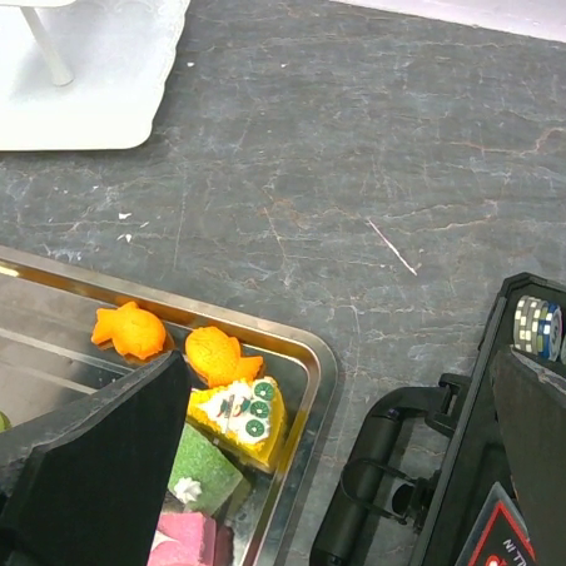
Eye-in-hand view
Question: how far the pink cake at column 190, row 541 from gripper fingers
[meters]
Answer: 0.212

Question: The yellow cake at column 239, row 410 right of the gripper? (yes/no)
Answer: No.

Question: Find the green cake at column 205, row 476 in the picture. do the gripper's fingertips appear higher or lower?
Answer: Higher.

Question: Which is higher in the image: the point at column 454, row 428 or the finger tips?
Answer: The finger tips.

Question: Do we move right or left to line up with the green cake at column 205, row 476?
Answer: left

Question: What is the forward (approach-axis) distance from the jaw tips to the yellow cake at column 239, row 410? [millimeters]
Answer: 77

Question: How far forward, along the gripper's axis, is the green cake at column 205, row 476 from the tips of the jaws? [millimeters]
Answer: 39

